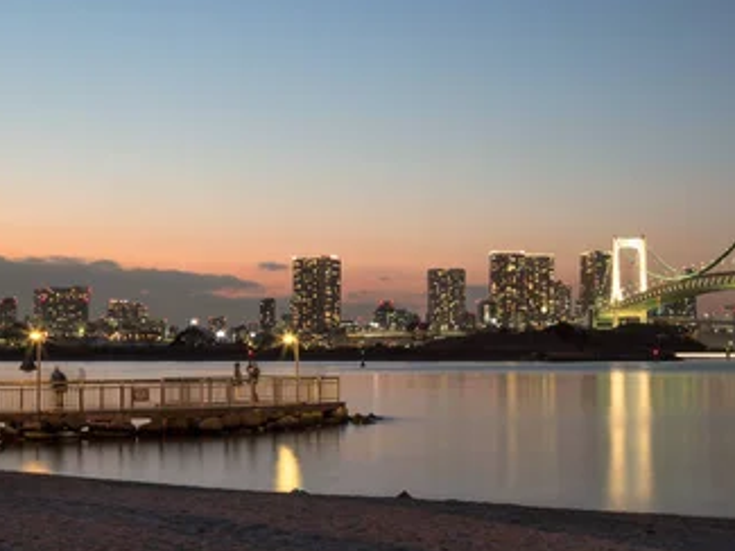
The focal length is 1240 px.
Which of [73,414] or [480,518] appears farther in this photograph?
[73,414]

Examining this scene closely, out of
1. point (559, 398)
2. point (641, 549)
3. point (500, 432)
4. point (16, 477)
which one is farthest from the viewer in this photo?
point (559, 398)

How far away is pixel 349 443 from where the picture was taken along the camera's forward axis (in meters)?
38.2

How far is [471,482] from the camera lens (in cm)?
2904

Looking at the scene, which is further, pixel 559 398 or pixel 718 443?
pixel 559 398

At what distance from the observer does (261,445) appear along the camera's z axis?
36.7m

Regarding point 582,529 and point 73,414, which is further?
point 73,414

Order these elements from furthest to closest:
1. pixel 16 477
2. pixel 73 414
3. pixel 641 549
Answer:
pixel 73 414 > pixel 16 477 > pixel 641 549

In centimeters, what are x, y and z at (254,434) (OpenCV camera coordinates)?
(-361, 512, 4006)

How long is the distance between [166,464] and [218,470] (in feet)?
6.60

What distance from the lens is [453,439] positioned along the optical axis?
41.3 m

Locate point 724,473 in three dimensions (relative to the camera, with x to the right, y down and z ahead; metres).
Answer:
(8.90, 4.94, 30.62)

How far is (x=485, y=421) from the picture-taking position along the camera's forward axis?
50.4 m

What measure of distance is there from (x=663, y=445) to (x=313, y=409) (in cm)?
1251

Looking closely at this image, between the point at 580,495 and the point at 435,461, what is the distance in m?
7.96

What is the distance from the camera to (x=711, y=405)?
203 ft

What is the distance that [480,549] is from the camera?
40.9 feet

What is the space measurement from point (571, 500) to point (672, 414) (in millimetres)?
30212

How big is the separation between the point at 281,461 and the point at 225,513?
16990 millimetres

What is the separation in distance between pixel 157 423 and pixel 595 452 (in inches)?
527

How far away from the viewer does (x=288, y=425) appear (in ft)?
139

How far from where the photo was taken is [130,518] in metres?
14.0

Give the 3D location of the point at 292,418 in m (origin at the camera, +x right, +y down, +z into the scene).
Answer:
(-2.55, 4.93, 42.77)
